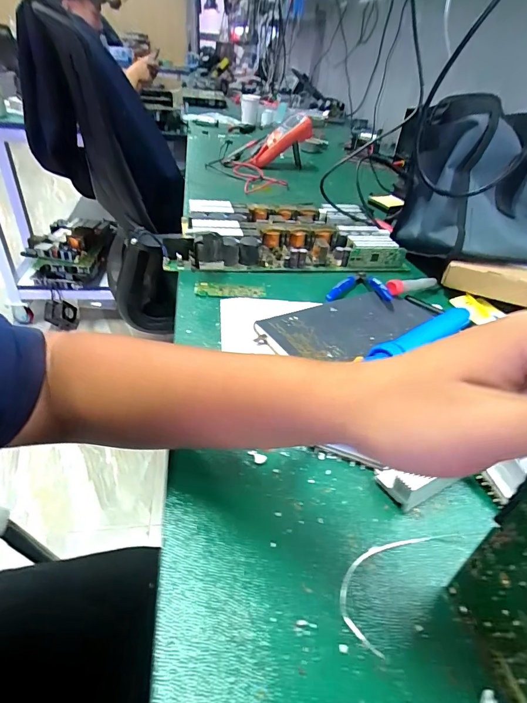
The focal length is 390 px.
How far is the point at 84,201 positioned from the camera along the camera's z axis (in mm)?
2110

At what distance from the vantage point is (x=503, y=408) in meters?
0.132

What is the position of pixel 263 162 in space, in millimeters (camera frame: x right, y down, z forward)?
(-1, -529, 1097)

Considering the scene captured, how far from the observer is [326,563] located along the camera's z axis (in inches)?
9.77

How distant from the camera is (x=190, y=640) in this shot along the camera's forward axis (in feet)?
0.689

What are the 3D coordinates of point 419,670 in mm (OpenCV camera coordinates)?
(83, 170, 209)

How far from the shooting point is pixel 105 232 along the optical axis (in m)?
1.689

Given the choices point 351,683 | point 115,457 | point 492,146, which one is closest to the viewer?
point 351,683

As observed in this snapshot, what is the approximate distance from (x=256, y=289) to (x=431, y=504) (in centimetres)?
32.2

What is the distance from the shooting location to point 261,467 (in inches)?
11.78

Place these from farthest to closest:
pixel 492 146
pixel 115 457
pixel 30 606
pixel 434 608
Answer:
pixel 115 457
pixel 492 146
pixel 30 606
pixel 434 608

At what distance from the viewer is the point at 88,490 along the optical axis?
1.101 metres

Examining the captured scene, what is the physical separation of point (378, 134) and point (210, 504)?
1199mm

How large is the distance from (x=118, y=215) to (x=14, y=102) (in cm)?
81.2

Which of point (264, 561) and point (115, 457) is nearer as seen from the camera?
point (264, 561)

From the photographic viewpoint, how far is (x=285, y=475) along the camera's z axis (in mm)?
297

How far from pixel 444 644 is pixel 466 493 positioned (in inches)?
4.48

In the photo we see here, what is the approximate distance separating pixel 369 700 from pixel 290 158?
4.087 ft

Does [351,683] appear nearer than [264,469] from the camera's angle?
Yes

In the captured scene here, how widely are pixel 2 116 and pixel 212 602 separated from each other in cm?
165.9

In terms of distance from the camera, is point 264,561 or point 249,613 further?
point 264,561

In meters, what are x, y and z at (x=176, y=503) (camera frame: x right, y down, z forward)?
(-0.059, 0.104, 0.269)

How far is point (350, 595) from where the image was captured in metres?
0.234
